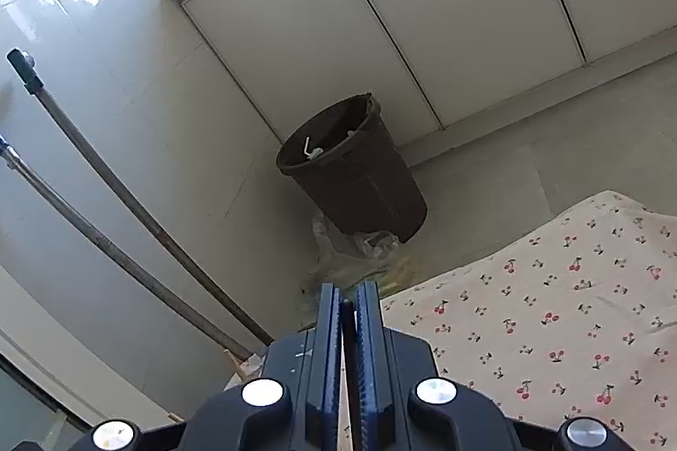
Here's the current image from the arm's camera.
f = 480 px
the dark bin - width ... 20.9 cm
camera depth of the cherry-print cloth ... 36.7 cm
